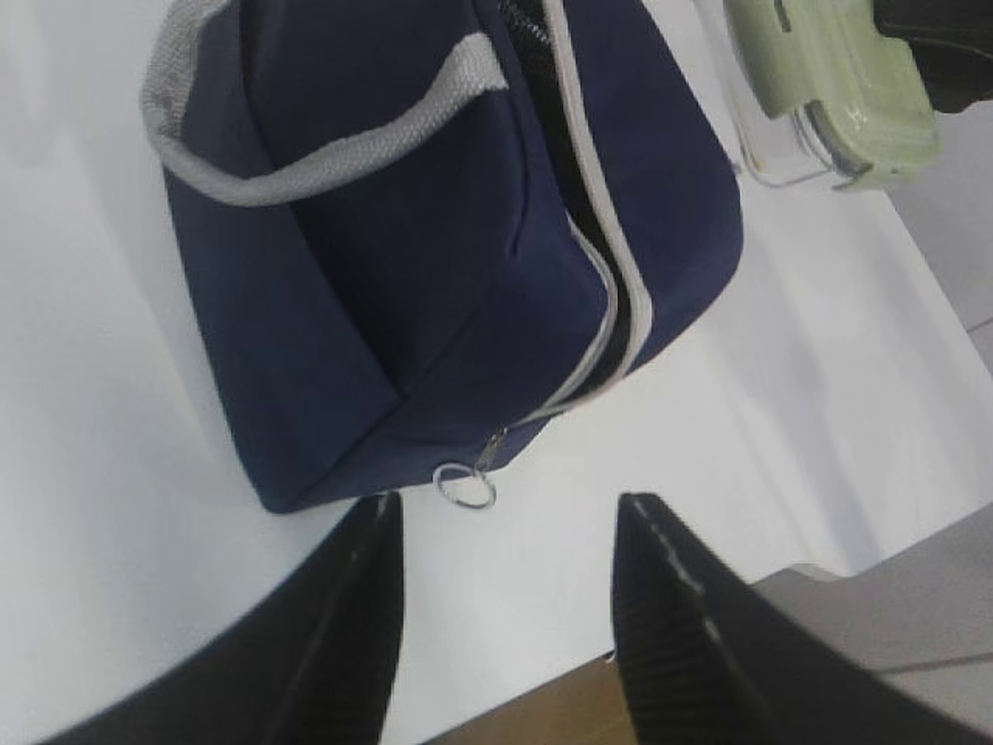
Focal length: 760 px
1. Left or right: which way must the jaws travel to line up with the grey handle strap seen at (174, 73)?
left
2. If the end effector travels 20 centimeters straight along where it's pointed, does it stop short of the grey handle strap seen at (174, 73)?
yes
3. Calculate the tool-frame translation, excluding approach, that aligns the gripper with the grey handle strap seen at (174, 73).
left: 14.6 centimeters / up: 6.7 centimeters
